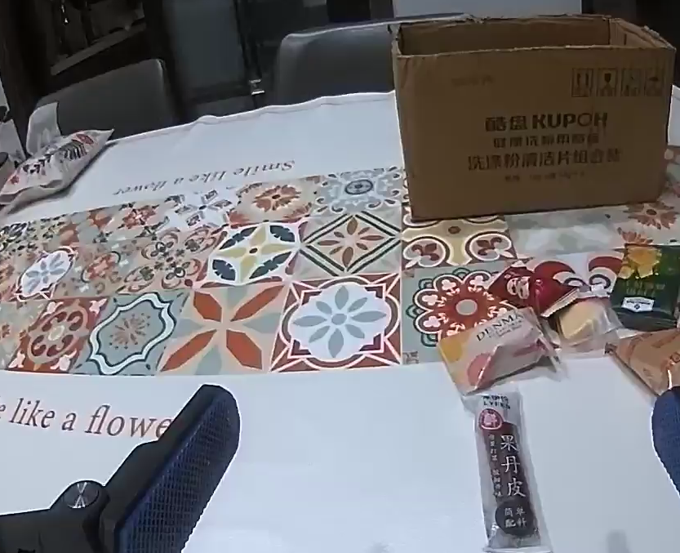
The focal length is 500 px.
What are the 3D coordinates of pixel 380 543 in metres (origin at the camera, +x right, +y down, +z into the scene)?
(0.014, 0.133, 0.225)

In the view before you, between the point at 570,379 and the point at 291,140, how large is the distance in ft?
1.663

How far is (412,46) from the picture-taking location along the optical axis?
0.472 metres

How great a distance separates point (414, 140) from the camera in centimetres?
39.0

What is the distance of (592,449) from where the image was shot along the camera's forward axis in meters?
0.234

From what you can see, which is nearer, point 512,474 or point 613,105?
point 512,474

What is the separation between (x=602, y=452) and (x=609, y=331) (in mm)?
83

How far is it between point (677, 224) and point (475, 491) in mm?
304

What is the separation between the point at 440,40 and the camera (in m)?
0.464

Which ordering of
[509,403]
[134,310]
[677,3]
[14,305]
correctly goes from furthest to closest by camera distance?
[677,3] > [14,305] > [134,310] > [509,403]

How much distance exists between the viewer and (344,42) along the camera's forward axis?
81.1cm

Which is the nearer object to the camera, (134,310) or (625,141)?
(625,141)

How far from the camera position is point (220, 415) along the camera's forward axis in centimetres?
10.3

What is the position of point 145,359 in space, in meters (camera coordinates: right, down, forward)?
(-0.153, 0.065, 0.368)

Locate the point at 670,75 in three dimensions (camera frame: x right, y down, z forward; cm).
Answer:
(26.1, -16.4, 31.7)

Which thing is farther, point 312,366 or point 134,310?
point 134,310

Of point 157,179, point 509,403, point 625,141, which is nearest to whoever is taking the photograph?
point 509,403

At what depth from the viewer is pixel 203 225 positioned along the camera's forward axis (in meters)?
0.519

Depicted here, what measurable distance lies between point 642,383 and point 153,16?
1.823 m

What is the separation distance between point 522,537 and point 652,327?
167mm

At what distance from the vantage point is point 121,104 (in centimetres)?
94.1

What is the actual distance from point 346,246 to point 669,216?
0.294m

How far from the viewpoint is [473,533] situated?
0.714 feet
